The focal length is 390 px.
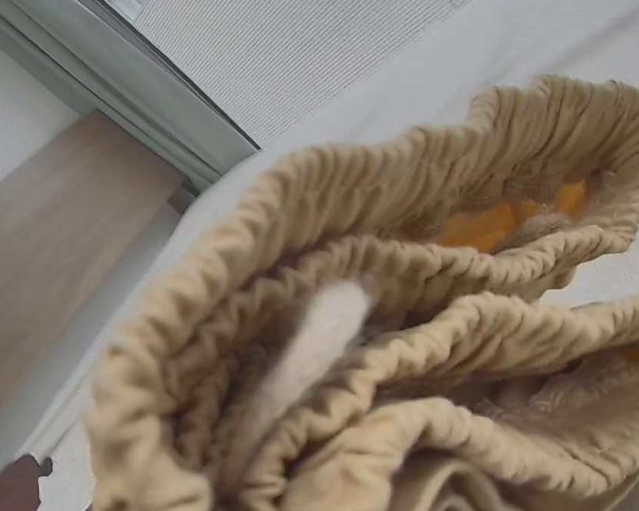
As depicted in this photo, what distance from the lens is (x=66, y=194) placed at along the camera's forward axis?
3.016 feet

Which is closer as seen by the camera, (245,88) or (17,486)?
(17,486)

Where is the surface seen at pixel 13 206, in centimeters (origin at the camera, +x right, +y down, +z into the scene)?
(-76.7, -12.4, 80.2)

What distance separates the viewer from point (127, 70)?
956 mm

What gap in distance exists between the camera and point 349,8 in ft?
2.809

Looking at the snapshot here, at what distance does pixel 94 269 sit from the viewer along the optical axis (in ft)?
2.975

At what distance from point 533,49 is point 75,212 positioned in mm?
1041

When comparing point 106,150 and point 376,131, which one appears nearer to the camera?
point 376,131

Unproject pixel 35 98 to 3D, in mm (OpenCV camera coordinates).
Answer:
(-886, -514, 994)

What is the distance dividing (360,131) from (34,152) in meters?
0.960

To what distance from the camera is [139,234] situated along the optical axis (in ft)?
3.425

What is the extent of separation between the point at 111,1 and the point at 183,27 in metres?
0.266

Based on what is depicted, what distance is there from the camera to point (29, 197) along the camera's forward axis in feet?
2.756

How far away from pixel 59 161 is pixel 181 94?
404 millimetres

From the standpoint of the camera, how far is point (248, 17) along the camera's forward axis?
0.918 metres

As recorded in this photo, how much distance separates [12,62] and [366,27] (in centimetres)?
112.1

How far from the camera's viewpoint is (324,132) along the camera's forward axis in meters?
0.769

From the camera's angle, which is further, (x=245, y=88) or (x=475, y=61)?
(x=245, y=88)

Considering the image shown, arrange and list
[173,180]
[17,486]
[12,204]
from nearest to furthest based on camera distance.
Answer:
[17,486] < [12,204] < [173,180]

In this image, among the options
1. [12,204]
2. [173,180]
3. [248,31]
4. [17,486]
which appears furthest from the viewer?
[173,180]

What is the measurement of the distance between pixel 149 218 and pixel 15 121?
0.529 metres

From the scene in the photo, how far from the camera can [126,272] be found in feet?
3.300

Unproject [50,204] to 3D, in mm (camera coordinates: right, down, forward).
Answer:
(-700, -134, 878)
